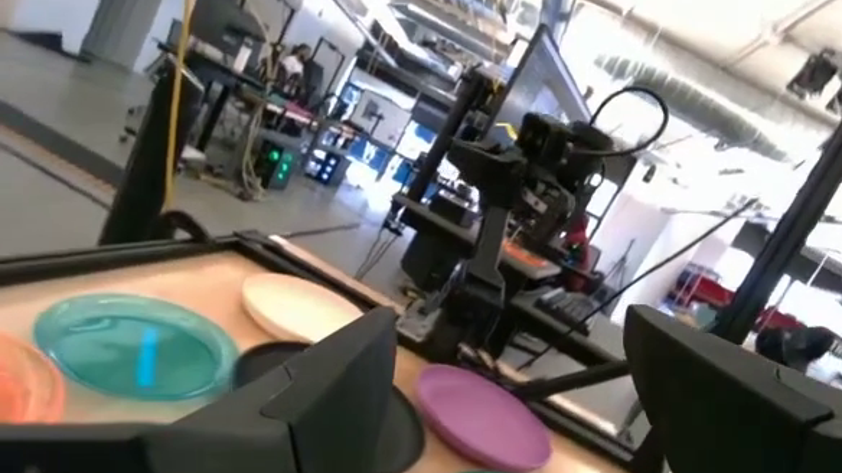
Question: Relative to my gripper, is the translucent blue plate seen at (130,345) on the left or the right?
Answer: left

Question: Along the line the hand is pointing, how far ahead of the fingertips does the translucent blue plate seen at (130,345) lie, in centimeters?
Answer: 27

